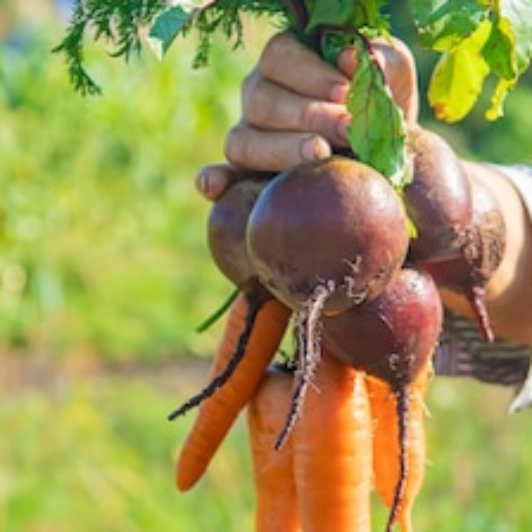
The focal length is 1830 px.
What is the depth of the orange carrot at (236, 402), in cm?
209.2
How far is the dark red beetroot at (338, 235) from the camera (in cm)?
174.1
